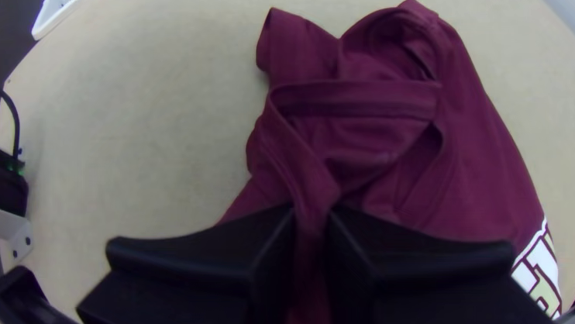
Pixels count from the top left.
Question: Is the camera closer to the t-shirt @ (359, 133) than to the surface at (247, 109)?
Answer: Yes

Question: Which is closest to the camera between the surface at (159, 139) and the surface at (150, 42)? Tell me briefly.
Answer: The surface at (159, 139), by the look of it.

Question: how far is it the t-shirt @ (359, 133) to the surface at (150, 42)
Tell me briefly.
Answer: About 195 mm, straight-line.

Question: distance camera the surface at (91, 125)
Tell me briefly.
Answer: 174 mm.

Question: Which of these is closer to the viewer: the surface at (104, 15) or the surface at (170, 148)? Tell me briefly.
Answer: The surface at (170, 148), it seems.

Question: Give an estimate of the distance between the surface at (159, 139) and the surface at (459, 29). Answer in a sentence.
Answer: My estimate is 253 mm.

Question: Measure the surface at (91, 125) to the surface at (104, 15), straight line. Tell me briefly.
Answer: About 161 mm.

Question: Are the camera and the surface at (459, 29) separated by more than 300 mm?
Answer: No

